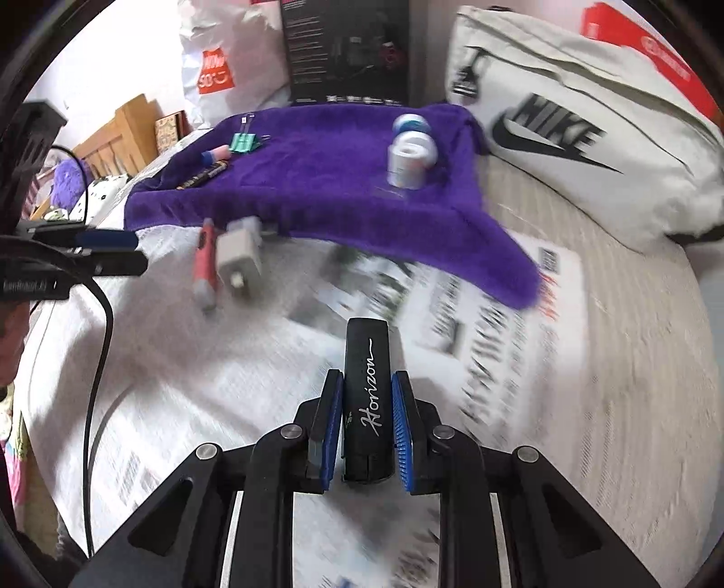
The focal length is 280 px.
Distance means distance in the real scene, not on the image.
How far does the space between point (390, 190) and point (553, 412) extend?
7.67 inches

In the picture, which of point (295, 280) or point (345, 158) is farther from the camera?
point (345, 158)

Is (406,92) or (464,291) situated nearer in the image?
(464,291)

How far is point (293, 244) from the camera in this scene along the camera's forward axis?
18.8cm

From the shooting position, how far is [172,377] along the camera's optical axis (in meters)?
0.130

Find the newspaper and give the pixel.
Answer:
[475, 317]

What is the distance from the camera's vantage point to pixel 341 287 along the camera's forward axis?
0.165m

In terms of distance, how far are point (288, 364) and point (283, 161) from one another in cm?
22.3

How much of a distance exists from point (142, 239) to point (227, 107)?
306 millimetres

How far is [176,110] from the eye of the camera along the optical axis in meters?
0.547

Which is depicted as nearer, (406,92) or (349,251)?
(349,251)

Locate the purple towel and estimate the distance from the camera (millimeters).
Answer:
[326,181], 224 millimeters

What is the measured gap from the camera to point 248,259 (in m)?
0.150

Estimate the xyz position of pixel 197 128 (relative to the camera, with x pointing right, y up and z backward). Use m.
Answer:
(-0.349, 0.366, -0.401)

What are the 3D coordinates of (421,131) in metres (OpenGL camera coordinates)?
(0.048, 0.161, -0.215)

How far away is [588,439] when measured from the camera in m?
0.104

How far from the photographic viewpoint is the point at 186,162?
25.6 cm

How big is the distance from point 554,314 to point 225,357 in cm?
19.4

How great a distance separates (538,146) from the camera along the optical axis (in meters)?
0.205
